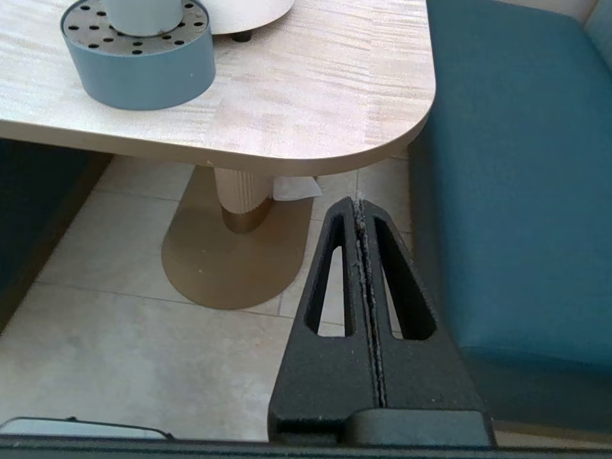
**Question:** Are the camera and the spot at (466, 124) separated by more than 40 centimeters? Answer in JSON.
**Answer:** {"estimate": true}

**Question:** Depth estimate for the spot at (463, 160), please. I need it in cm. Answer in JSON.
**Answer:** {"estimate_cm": 78.2}

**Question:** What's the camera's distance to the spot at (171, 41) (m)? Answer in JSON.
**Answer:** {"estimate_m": 0.337}

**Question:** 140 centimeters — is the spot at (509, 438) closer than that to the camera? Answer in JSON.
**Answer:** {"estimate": true}

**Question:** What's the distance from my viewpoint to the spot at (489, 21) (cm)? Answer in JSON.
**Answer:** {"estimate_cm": 114.1}

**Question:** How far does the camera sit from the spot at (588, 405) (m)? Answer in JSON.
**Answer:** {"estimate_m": 0.670}

